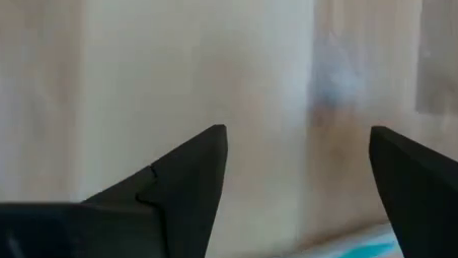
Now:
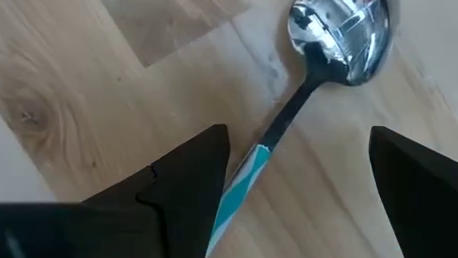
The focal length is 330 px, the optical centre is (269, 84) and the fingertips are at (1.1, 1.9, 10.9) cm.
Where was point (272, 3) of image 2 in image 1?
out of view
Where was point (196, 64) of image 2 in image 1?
[448, 132]
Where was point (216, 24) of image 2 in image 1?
out of view
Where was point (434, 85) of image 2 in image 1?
out of view
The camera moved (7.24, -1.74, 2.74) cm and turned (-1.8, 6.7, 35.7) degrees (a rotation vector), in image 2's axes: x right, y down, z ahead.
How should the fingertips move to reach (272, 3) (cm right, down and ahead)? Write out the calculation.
Match in image 1: out of view, so can't triangulate
Depth ≈ 10.6 cm
Right of the camera = (x − centre x) × depth / focal length = (272 − 269) × 10.6 / 330 = 0.1 cm
Down from the camera = (y − centre y) × depth / focal length = (3 − 84) × 10.6 / 330 = -2.6 cm
From the fingertips = (right, down, depth) − fingertips = (0.1, -2.6, 10.6) − (1.1, 1.9, 10.9) = (-1.0, -4.5, -0.3) cm
Between the fingers? no
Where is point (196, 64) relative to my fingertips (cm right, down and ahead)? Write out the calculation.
Match in image 1: (448, 132)
Lens distortion: small
Corrected for the turn = (448, 132) rotated by (1.8, -6.7, -35.7) degrees = (395, 24)
Disparity in x = 395 − 196 = 199 px
Pixels from centre = 395 − 269 = 126 px
Depth = (focal length × move right − pixels from centre × move ahead) / disparity = (330 × 7.24 − 126 × 2.74) / 199 = (2389.2 − 345.24) / 199 = 2043.96 / 199 = 10.3 cm
Right of the camera = (x − centre x) × depth / focal length = (196 − 269) × 10.3 / 330 = -2.3 cm
Down from the camera = (y − centre y) × depth / focal length = (64 − 84) × 10.3 / 330 = -0.6 cm
From the fingertips = (right, down, depth) − fingertips = (-2.3, -0.6, 10.3) − (1.1, 1.9, 10.9) = (-3.4, -2.5, -0.6) cm
Between the fingers? no
